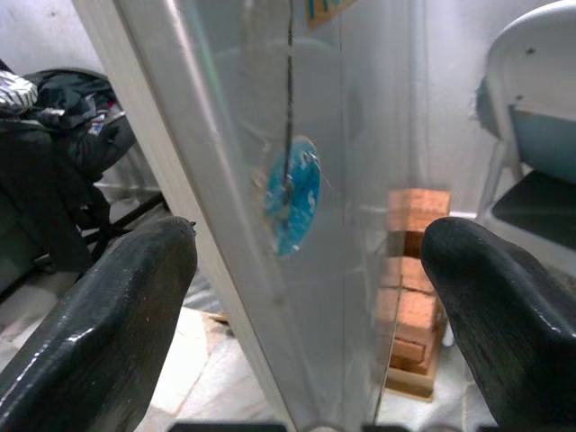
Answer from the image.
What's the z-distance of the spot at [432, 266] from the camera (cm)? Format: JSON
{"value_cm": 9.7}
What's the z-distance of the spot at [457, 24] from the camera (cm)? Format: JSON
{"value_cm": 82.1}
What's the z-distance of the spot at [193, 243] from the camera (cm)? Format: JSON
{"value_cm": 10.0}
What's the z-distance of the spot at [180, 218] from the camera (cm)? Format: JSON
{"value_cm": 9.9}
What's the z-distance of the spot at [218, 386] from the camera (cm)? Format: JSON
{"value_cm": 91.4}
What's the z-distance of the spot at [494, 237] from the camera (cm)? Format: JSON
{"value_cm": 8.1}
